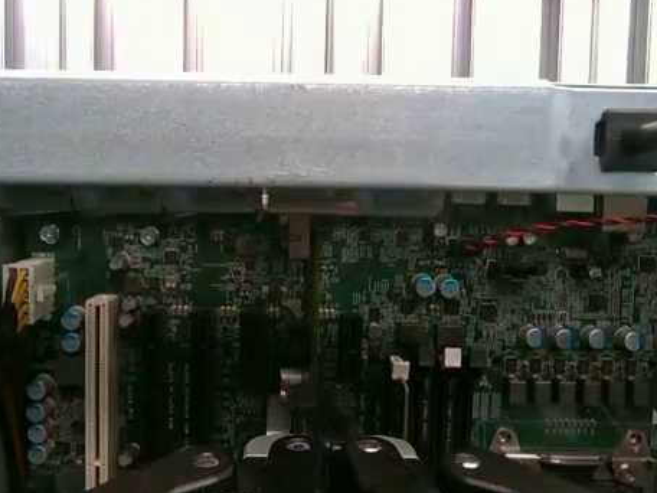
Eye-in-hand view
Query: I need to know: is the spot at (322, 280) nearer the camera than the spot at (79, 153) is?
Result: No
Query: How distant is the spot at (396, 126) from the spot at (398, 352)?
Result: The actual distance between the spot at (398, 352) and the spot at (396, 126) is close to 16.7 cm.
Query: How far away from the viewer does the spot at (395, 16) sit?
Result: The z-distance from the camera to the spot at (395, 16) is 24.6 cm.
